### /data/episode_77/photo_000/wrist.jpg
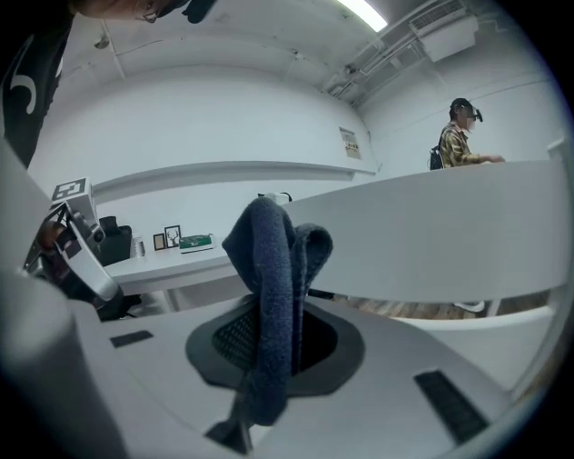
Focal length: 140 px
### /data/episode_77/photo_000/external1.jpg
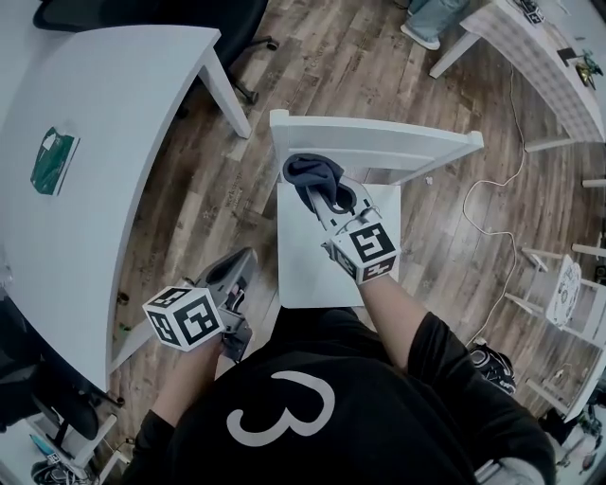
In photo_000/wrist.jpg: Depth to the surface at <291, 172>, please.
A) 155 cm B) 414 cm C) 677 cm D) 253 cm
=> A) 155 cm
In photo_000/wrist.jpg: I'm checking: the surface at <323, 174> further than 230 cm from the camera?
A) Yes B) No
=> B) No
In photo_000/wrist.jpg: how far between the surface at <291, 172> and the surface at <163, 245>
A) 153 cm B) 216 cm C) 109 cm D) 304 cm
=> A) 153 cm
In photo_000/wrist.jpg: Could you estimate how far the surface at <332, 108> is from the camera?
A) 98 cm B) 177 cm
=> B) 177 cm
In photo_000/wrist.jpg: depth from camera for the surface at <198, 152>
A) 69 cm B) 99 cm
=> B) 99 cm
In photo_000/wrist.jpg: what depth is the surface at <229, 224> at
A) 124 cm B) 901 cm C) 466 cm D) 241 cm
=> A) 124 cm
